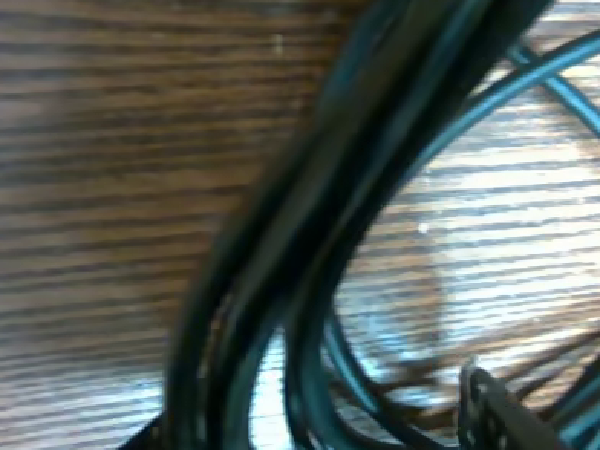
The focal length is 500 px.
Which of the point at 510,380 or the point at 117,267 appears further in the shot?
the point at 510,380

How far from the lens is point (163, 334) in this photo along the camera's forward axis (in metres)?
0.095

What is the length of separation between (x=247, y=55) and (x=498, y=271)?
63 millimetres

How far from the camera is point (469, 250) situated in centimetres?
9.4

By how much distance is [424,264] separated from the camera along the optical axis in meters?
0.094

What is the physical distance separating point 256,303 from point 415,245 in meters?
0.031

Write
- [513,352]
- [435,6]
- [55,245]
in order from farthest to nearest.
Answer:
[513,352] → [55,245] → [435,6]

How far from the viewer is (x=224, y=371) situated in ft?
0.283

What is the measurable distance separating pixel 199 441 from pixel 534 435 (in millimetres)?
46

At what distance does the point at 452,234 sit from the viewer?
0.092m

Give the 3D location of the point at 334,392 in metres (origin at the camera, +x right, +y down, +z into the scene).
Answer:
(0.007, 0.035, 0.104)

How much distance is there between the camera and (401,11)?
7.1 cm

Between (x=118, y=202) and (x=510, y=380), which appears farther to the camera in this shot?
(x=510, y=380)

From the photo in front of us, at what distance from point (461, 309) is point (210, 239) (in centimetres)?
5.2

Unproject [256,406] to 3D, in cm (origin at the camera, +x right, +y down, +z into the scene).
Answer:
(-0.9, 3.7, 10.4)

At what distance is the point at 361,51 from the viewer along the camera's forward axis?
0.075 meters

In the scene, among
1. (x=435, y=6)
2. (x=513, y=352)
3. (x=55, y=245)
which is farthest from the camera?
(x=513, y=352)

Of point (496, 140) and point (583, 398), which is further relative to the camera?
point (583, 398)

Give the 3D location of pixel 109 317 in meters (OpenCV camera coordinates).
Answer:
(-0.033, 0.016, 0.093)

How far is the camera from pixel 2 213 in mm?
83

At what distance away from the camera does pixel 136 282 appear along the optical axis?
9.0 cm

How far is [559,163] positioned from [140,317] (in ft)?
0.269

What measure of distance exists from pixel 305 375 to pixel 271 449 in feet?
0.089
